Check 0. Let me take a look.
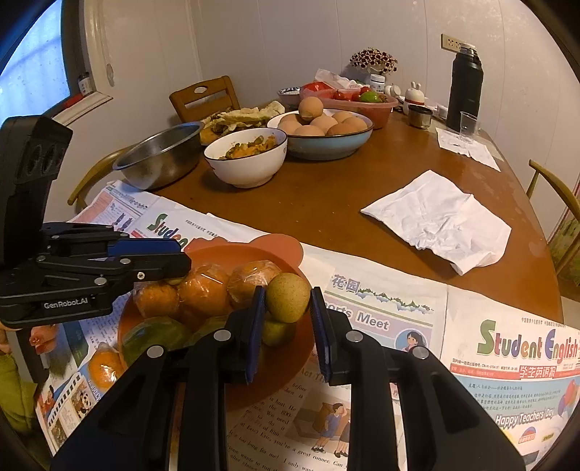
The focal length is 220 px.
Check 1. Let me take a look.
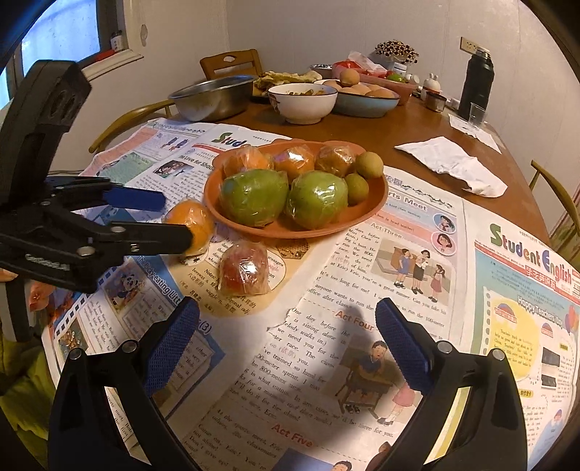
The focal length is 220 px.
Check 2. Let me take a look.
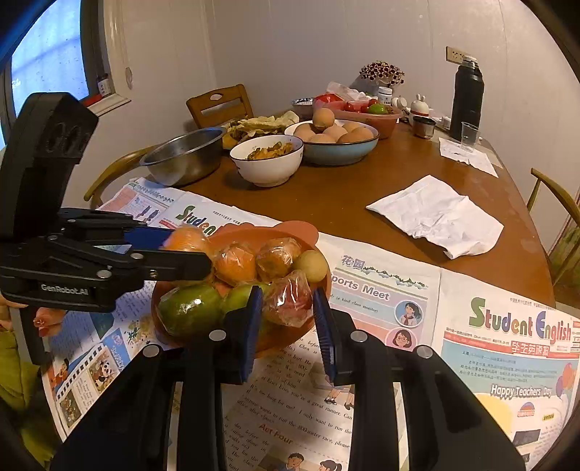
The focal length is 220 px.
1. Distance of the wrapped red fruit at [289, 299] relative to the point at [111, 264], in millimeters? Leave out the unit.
95
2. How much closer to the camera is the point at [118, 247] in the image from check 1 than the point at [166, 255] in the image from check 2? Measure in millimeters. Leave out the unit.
29
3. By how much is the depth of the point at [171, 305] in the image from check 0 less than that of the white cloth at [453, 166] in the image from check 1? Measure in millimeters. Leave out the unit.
104
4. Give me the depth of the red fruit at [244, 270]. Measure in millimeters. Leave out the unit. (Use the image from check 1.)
128
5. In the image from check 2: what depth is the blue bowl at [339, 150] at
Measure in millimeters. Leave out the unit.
332
